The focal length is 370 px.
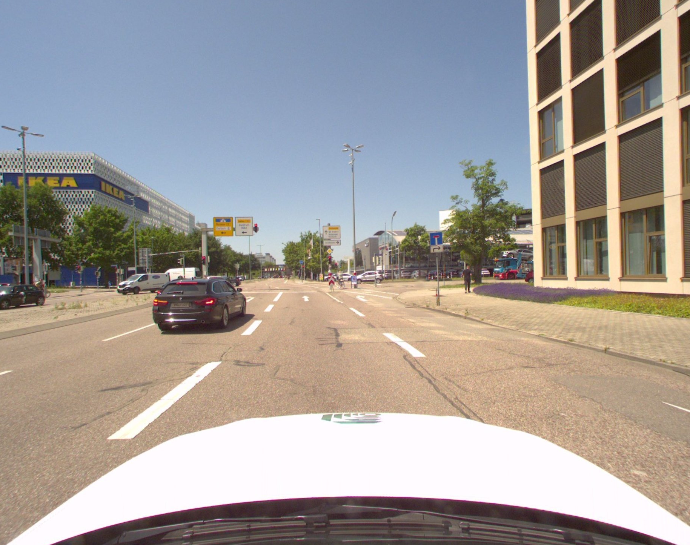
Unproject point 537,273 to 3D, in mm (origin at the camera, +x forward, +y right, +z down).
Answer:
(22754, 11960, 45)

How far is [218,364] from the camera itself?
6400 millimetres

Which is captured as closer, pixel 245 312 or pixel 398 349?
pixel 398 349

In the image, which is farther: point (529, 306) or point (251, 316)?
point (529, 306)

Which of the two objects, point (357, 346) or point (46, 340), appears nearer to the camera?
point (357, 346)

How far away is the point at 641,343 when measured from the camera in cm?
738

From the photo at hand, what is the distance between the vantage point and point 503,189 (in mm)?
34939

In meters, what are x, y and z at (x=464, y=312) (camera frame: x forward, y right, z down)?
(13.49, 4.42, 1.48)

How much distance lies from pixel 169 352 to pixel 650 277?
60.7 feet

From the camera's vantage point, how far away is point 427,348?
7.38m

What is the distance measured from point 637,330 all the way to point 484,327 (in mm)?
3518

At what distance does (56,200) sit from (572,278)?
3797 inches

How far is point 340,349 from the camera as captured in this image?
742cm

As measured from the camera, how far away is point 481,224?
34.5 metres

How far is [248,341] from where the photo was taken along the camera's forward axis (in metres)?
8.66

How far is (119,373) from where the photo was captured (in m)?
5.95

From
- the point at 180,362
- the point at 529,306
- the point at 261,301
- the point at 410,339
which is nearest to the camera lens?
the point at 180,362

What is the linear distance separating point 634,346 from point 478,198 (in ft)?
91.6

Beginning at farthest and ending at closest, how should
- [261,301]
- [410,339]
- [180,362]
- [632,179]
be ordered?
[261,301] → [632,179] → [410,339] → [180,362]

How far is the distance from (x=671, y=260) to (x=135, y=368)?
61.5 feet

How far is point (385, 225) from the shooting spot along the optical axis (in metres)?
55.9

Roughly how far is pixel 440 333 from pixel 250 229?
92.4 ft

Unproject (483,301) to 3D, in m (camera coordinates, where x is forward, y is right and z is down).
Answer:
(17.77, 6.75, 1.38)
